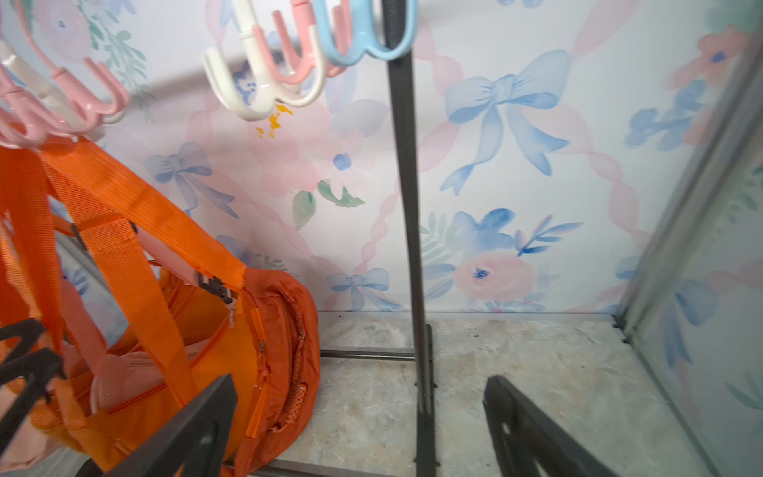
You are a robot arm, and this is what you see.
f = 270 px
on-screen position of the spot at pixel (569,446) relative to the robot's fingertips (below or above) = Below.
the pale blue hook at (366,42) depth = 6.1 in.
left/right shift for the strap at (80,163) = 10.2 in to the left.
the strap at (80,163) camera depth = 9.5 in.
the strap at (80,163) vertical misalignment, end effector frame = 1.5 in up.
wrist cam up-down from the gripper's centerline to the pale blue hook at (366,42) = 4.5 in up.
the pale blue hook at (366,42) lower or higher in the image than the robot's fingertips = Higher.
